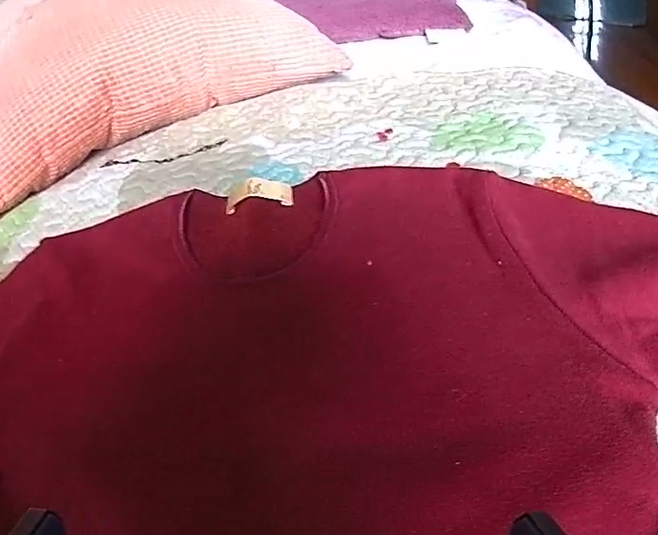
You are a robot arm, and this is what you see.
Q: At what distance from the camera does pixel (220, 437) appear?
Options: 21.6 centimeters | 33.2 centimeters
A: 21.6 centimeters
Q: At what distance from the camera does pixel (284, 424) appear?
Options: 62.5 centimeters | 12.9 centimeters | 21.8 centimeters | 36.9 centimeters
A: 21.8 centimeters
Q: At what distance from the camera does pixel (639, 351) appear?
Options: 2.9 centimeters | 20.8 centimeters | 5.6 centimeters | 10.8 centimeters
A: 20.8 centimeters
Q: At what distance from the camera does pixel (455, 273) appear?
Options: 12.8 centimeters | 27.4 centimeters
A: 27.4 centimeters
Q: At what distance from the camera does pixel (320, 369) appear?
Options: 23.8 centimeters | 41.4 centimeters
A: 23.8 centimeters
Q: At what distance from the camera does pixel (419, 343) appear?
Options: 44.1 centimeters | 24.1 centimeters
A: 24.1 centimeters
